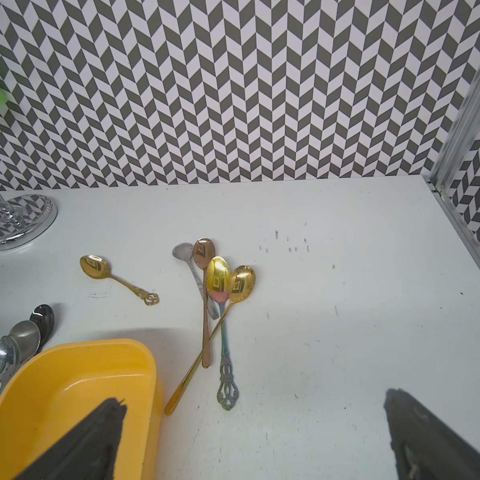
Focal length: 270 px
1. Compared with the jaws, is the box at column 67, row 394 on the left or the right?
From the hand's current position, the box at column 67, row 394 is to the left.
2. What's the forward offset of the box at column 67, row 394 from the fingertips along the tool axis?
The forward offset of the box at column 67, row 394 from the gripper's fingertips along the gripper's pointing direction is 0.160 metres.
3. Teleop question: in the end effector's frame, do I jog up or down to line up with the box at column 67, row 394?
In gripper coordinates, the vertical direction toward the box at column 67, row 394 is down.
